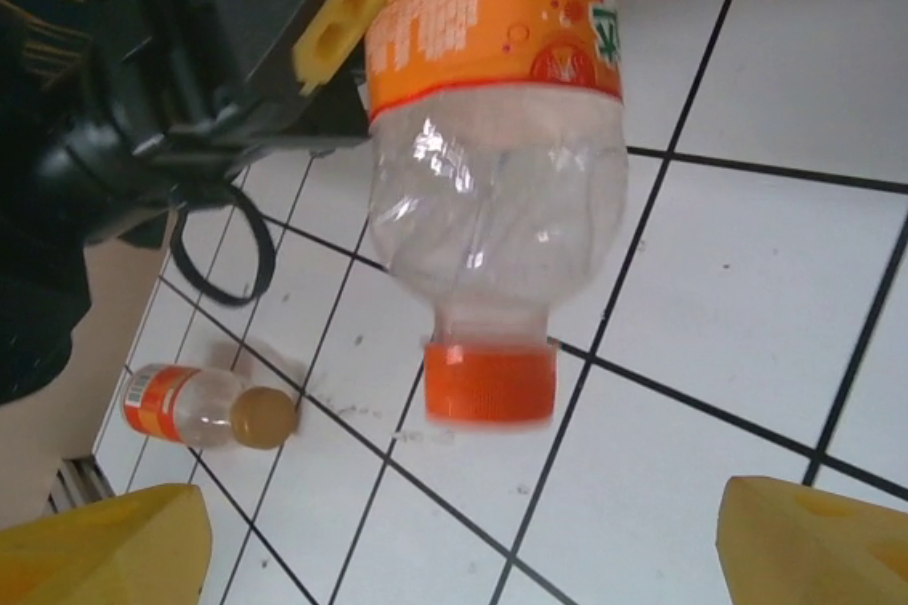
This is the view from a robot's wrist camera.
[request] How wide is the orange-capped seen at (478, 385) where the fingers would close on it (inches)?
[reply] 0.6 inches
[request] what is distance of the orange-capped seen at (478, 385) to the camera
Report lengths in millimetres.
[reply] 133 millimetres
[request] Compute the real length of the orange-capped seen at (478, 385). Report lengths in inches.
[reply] 1.1 inches
